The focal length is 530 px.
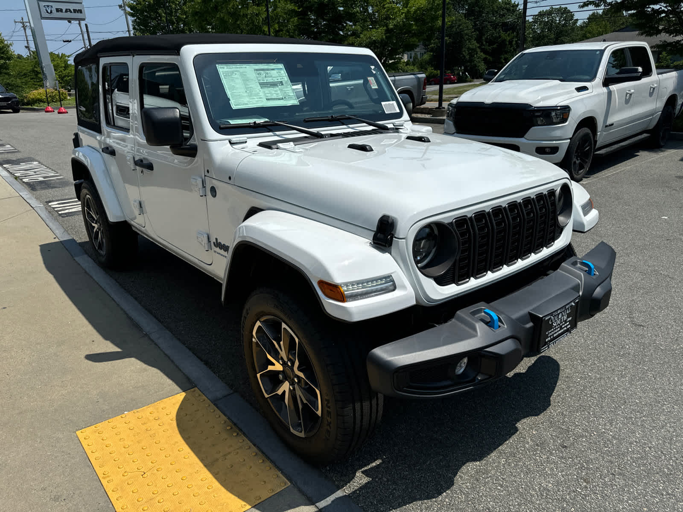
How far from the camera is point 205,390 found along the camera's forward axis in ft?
10.7

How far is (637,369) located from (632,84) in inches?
253

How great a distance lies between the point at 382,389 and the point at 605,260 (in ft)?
5.13

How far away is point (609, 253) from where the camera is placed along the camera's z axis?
295 cm

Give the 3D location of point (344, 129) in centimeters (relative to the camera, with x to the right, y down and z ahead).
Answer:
(2, -85, 356)

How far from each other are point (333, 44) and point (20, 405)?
3.26 m

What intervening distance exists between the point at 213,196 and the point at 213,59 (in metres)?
0.86

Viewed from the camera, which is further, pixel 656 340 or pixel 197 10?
pixel 197 10

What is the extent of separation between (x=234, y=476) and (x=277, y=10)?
2304 cm

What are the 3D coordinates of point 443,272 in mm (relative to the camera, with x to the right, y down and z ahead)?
(440, 69, 2293)

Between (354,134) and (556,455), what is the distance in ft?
7.32

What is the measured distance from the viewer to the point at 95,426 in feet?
9.73

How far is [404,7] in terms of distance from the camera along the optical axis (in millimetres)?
23391

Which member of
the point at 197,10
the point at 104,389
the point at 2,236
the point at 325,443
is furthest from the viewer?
the point at 197,10

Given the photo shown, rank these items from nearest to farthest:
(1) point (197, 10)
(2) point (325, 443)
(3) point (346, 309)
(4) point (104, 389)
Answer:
1. (3) point (346, 309)
2. (2) point (325, 443)
3. (4) point (104, 389)
4. (1) point (197, 10)

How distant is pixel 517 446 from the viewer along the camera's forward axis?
272 centimetres

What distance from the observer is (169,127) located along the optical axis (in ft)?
9.77

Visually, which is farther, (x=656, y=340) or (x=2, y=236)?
(x=2, y=236)

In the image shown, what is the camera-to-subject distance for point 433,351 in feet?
6.88

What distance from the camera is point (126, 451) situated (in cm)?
277

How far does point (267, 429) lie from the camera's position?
2.90 meters

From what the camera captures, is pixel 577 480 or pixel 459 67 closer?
pixel 577 480

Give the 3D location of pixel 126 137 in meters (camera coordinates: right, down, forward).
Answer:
(-1.69, -0.93, 4.15)
